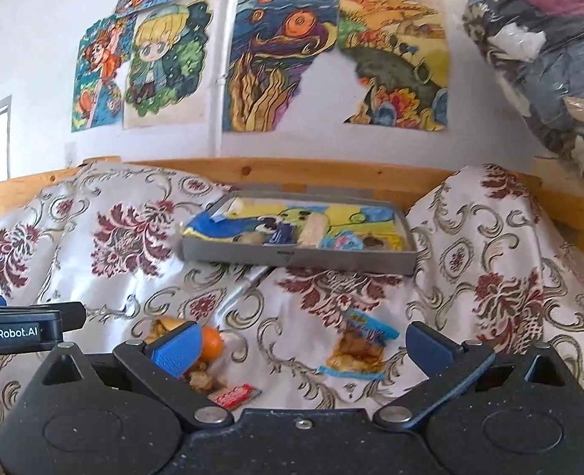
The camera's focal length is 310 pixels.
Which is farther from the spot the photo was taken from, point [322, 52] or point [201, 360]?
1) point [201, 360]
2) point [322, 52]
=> 2) point [322, 52]
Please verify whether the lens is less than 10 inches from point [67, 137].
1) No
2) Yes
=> 1) No
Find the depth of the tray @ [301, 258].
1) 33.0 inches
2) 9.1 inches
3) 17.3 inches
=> 3) 17.3 inches
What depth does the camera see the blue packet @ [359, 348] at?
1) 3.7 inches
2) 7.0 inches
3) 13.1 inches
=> 3) 13.1 inches
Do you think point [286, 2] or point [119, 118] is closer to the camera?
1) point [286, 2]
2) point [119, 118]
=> 1) point [286, 2]
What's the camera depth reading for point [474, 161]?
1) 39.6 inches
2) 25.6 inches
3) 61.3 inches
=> 2) 25.6 inches
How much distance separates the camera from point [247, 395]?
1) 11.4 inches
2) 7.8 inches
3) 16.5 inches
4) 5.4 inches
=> 1) 11.4 inches
